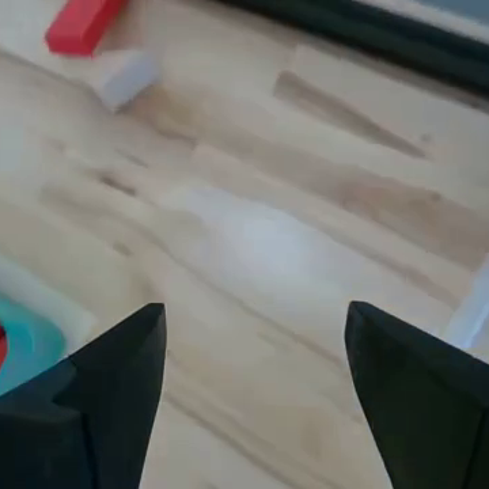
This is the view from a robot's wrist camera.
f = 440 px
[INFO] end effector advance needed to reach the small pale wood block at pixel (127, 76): 21 cm
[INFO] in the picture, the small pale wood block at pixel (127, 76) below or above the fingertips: above
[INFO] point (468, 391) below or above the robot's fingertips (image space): below
